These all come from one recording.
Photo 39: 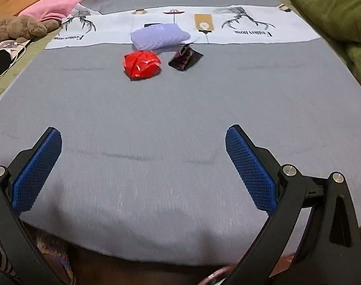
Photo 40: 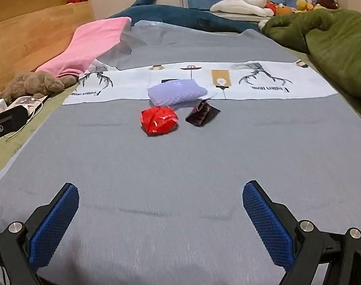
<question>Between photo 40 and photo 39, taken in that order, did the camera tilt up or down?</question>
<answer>down</answer>
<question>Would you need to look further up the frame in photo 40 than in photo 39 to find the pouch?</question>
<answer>no</answer>
